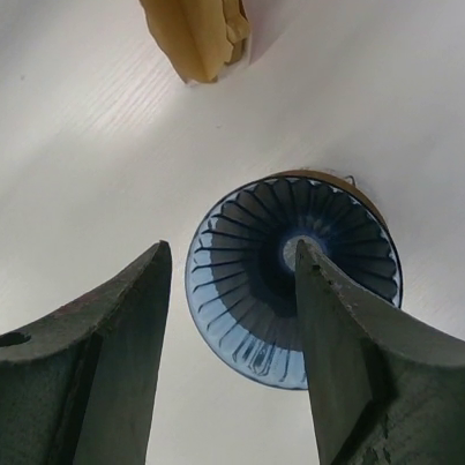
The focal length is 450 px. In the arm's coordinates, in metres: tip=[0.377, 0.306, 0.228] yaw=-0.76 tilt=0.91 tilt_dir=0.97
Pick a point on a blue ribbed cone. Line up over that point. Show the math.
Blue ribbed cone: at (240, 285)
Where the gripper would land: (259, 238)
Gap right in the image ≈ -0.008 m
Gap up in the image ≈ -0.022 m
Image right, in the arm's axes = (cos(yaw), sin(yaw)) = (cos(-0.76), sin(-0.76)) = (0.725, -0.689)
Image up, in the arm's axes = (-sin(yaw), cos(yaw)) = (0.689, 0.725)
Move = gap right × image right + gap up × image up = -0.008 × (0.725, -0.689) + (-0.022) × (0.689, 0.725) = (-0.021, -0.010) m
Target = tip + move = (0.377, 0.306) + (-0.021, -0.010) = (0.356, 0.296) m
Length of the move = √((-0.021)² + (-0.010)²) = 0.023 m
Already lined up (within 0.02 m)? 0.023 ≥ 0.02, so no
